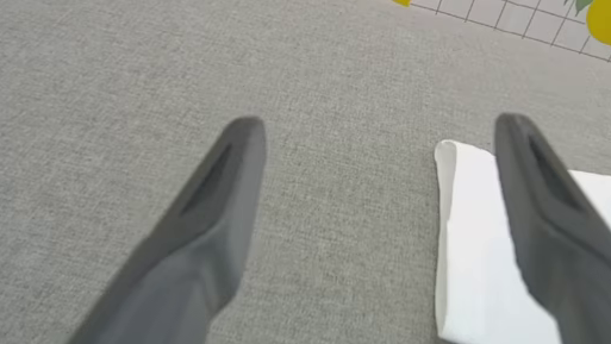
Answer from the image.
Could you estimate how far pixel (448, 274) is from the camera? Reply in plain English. From where the picture was taken, pixel (448, 274) is about 0.220 m away.
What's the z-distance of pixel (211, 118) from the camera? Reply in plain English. Measured from the camera, pixel (211, 118) is 0.267 m away.
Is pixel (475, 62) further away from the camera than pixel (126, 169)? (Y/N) Y.
